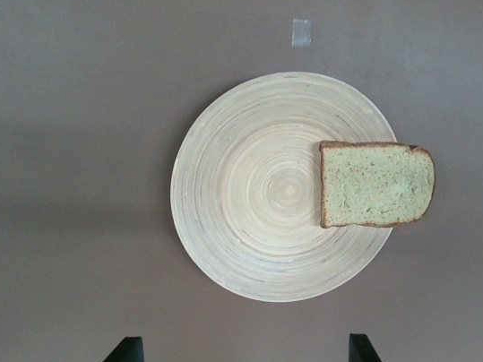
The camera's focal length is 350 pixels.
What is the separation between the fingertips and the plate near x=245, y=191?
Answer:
Something like 31.2 cm.
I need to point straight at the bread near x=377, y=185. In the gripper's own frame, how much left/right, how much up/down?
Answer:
The gripper should go 14.8 cm to the right and 7.1 cm up.
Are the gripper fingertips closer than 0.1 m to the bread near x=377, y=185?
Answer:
no
